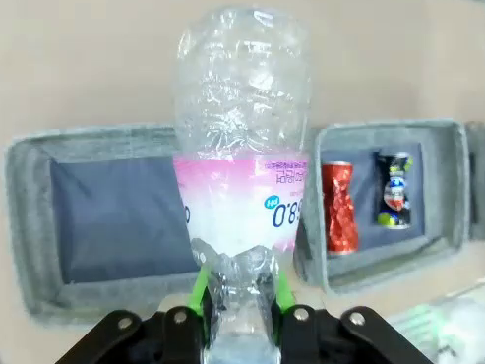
Prompt: Tell me the distance from the viewpoint to pixel [97, 161]. Give it in mm. No need to be exact.
Response: Around 419 mm.

Prompt: Which is the more faraway one, pixel [190, 129] or pixel [328, 210]?
Response: Pixel [328, 210].

Prompt: Camera distance of pixel [201, 155] (mm)? No need to be exact.
Response: Around 110 mm.

Prompt: Work out how far pixel [97, 161] is from pixel [482, 158]. Give it in mm. No need to be exact.
Response: Around 616 mm.

Prompt: Pixel [314, 11] from pixel [204, 63], distance (mm)? No need to be exact.
Response: Around 462 mm.

Prompt: how far is pixel [328, 210] from pixel [190, 129] in real life
Give it in mm. No need to be exact.
Response: Around 383 mm.

Prompt: the depth at pixel [482, 158] (mm)? No need to be exact.
Response: Around 532 mm.

